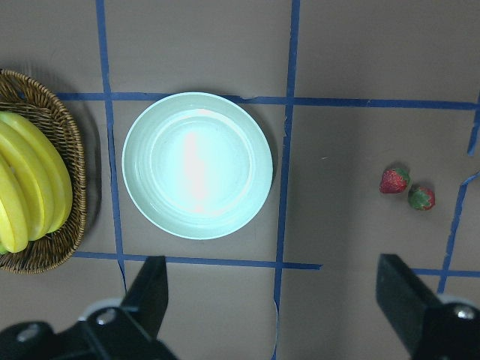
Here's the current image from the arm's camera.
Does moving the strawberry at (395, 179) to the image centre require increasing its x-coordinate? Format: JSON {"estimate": "no"}
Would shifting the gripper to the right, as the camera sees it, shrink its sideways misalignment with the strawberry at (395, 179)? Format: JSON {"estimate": "yes"}
